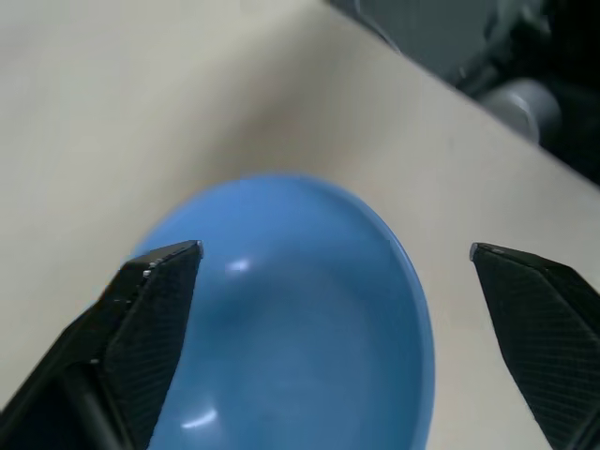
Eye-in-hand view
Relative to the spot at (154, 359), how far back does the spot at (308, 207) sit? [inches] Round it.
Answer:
4 inches
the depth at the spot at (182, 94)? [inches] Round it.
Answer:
11 inches
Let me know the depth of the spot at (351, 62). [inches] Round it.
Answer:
10 inches
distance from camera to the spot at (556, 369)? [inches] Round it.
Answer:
3 inches
